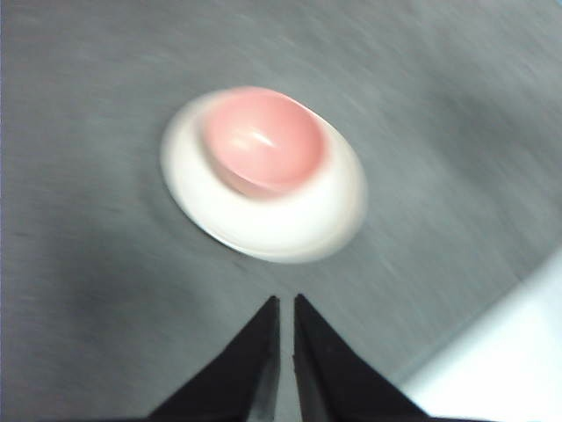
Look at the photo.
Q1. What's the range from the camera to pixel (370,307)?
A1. 385 mm

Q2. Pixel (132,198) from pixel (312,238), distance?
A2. 177 mm

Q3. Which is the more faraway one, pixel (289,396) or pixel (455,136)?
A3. pixel (455,136)

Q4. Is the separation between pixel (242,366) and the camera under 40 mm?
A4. nope

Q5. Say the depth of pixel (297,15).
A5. 585 mm

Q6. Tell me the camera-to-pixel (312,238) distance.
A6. 399 mm

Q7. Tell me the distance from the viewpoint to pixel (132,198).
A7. 376 mm

